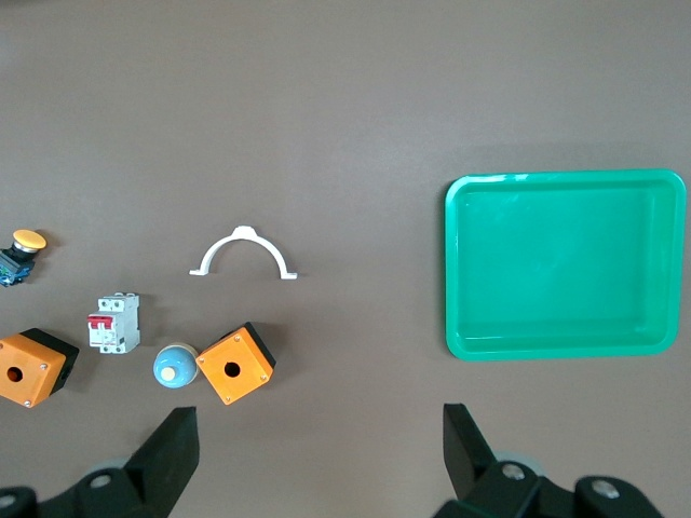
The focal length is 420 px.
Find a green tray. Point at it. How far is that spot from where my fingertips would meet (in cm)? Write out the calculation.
Where the fingertips would meet: pixel (320, 412), depth: about 16.4 cm
Green tray: pixel (565, 259), depth: about 60.6 cm
Forward = object depth - fingertip depth = 60.6 - 16.4 = 44.2 cm
Right of the fingertips: about 32.7 cm
Down from the fingertips: about -6.1 cm
Distance = sqrt(forward^2 + right^2 + down^2) = sqrt(44.2^2 + 32.7^2 + (-6.1)^2) = 55.3 cm
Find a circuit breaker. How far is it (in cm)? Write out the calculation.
Position in the image: (113, 326)
Edges: (112, 295), (114, 353)
Size in pixels = sqrt((114 - 112)^2 + (353 - 295)^2) = 58 px
Real size: about 7.9 cm
Distance from the camera = focal length * real size / size in pixels = 420 * 7.9 / 58 = 57.2 cm
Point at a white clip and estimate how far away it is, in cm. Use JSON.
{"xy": [243, 232], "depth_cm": 59.1}
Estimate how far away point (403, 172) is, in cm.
59.3
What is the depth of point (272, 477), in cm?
65.1
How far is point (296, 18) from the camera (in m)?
0.569
